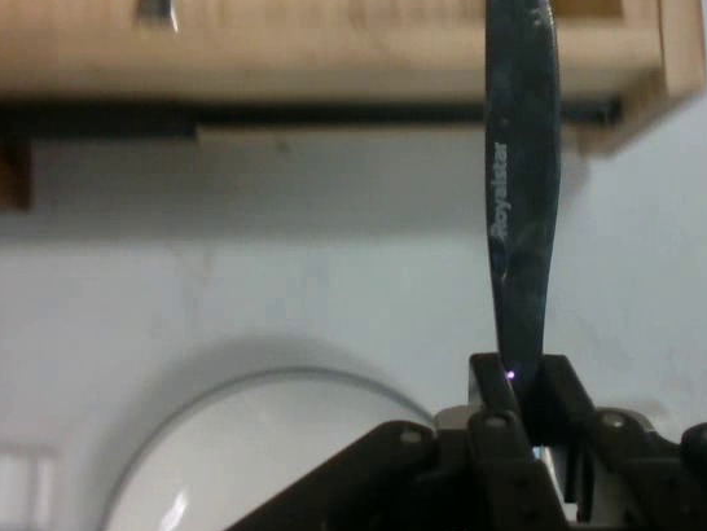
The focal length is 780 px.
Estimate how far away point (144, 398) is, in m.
0.369
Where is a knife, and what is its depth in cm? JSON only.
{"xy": [523, 106], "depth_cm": 17.1}
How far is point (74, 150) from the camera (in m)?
0.383
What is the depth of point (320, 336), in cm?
37.9
